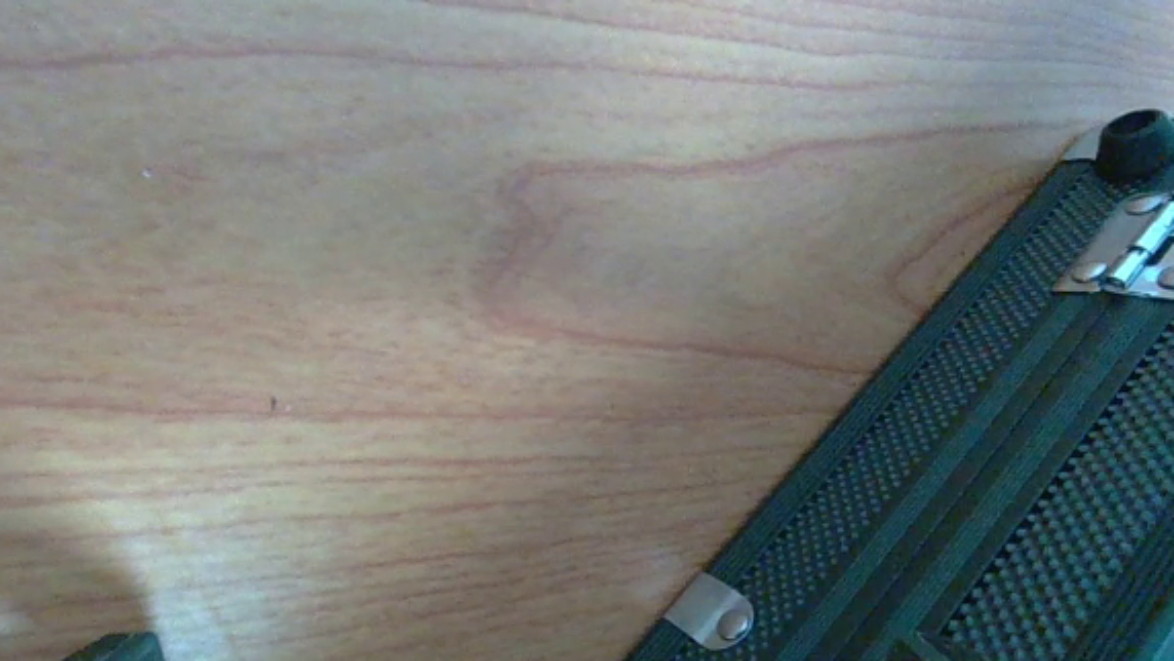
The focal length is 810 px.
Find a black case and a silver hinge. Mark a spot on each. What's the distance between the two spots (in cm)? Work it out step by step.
Black case: at (986, 508), depth ≈ 12.5 cm
Silver hinge: at (713, 610), depth ≈ 13.5 cm
Offset across the image ≈ 4.5 cm
Depth offset = 13.5 − 12.5 = 1.0 cm
Distance = √(offset across the image² + depth offset²) = √(4.5² + 1.0²) = 4.6 cm
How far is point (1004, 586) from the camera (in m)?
0.115
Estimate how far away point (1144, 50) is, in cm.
18.8
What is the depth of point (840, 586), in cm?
12.7
